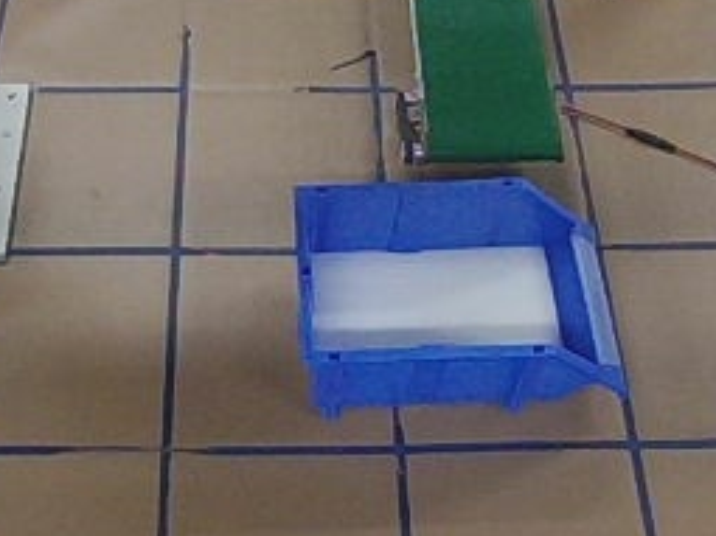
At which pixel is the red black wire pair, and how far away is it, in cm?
(644, 138), 125.3 cm
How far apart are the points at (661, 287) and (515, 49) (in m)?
0.33
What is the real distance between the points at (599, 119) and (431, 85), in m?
0.23
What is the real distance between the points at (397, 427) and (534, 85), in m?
0.44
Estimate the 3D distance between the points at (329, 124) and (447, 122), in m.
0.15
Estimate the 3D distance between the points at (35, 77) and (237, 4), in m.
0.28
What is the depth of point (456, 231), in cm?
111.7
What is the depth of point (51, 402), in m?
1.09
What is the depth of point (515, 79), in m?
1.22
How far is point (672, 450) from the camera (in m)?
1.06
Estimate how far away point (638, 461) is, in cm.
105.3
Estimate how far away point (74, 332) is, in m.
1.13
